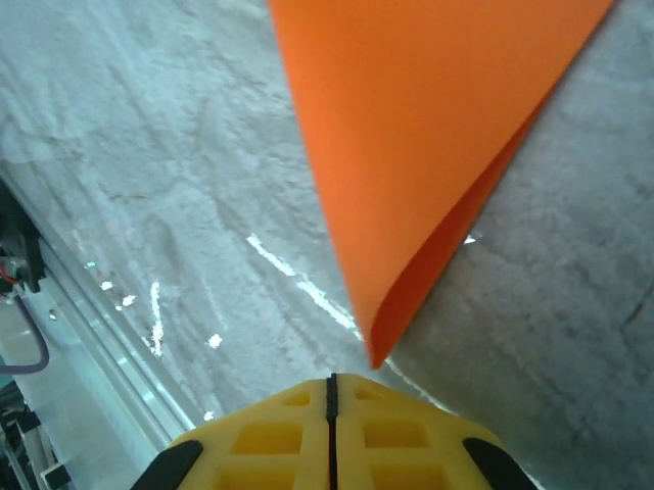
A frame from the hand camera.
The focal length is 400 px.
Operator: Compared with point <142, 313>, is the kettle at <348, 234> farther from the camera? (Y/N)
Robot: Not in frame
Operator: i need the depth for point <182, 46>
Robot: 113 mm
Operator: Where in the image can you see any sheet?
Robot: <429, 123>
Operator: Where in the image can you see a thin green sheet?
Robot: Not in this picture
